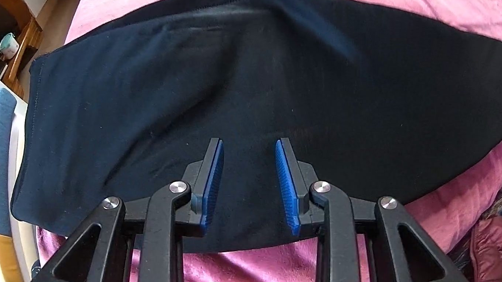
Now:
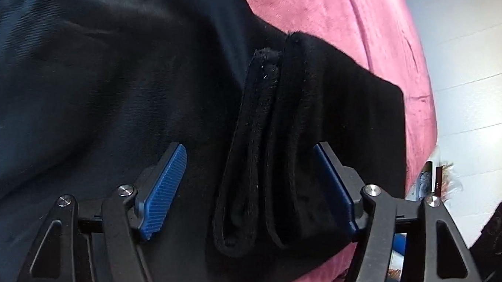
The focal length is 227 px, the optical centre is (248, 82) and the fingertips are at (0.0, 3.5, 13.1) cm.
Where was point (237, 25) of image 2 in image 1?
[297, 2]
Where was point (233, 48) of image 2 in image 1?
[299, 13]
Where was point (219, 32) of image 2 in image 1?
[285, 10]
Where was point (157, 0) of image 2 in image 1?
[241, 7]
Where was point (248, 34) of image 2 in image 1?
[308, 4]
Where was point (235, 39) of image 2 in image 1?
[300, 8]
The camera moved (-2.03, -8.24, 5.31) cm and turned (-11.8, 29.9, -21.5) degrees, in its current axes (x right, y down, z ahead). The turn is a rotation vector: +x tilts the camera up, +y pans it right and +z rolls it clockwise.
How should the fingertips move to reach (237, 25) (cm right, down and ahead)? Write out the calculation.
Same point in image 1: (297, 2)
Lens distortion: small
With the camera's turn undone = (297, 2) rotated by (11.8, -29.9, 21.5) degrees = (216, -51)
Shift in y = -51 − 25 = -76 px
Pixels from centre = -51 − 82 = -133 px
Depth = (focal length × move down − pixels from centre × move ahead) / shift = (227 × (-8.24) − (-133) × 5.31) / (-76) = (-1870.48 − (-706.23)) / (-76) = -1164.25 / (-76) = 15.3 cm
Right of the camera = (x − centre x) × depth / focal length = (237 − 248) × 15.3 / 227 = -0.7 cm
Down from the camera = (y − centre y) × depth / focal length = (25 − 82) × 15.3 / 227 = -3.8 cm
From the fingertips = (right, down, depth) − fingertips = (-0.7, -3.8, 15.3) − (0.0, 3.5, 13.1) = (-0.7, -7.3, 2.2) cm
Is that point where the fingertips would close? no
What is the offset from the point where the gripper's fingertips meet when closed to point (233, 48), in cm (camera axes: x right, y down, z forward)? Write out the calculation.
Same point in image 1: (299, 13)
Lens distortion: small
With the camera's turn undone = (299, 13) rotated by (11.8, -29.9, 21.5) degrees = (213, -38)
Shift in y = -38 − 48 = -86 px
Pixels from centre = -38 − 82 = -120 px
Depth = (focal length × move down − pixels from centre × move ahead) / shift = (227 × (-8.24) − (-120) × 5.31) / (-86) = (-1870.48 − (-637.2)) / (-86) = -1233.28 / (-86) = 14.3 cm
Right of the camera = (x − centre x) × depth / focal length = (233 − 248) × 14.3 / 227 = -0.9 cm
Down from the camera = (y − centre y) × depth / focal length = (48 − 82) × 14.3 / 227 = -2.1 cm
From the fingertips = (right, down, depth) − fingertips = (-0.9, -2.1, 14.3) − (0.0, 3.5, 13.1) = (-0.9, -5.6, 1.2) cm
Is that point where the fingertips would close? no
